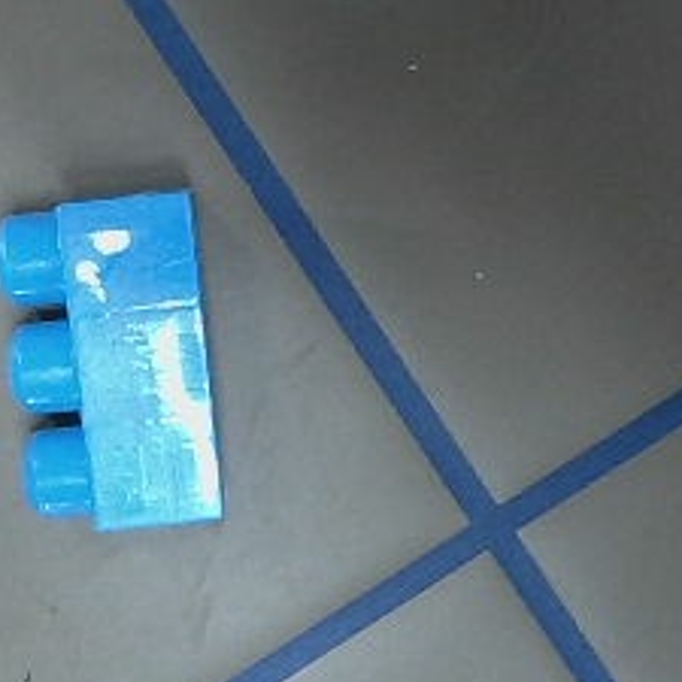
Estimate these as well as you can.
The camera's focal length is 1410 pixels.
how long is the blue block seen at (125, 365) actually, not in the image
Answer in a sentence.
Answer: I'd say 9.3 centimetres.
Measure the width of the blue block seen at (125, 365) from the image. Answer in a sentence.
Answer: I'd say 5.6 centimetres.
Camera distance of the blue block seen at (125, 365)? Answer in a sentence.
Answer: The depth is 39.5 centimetres.
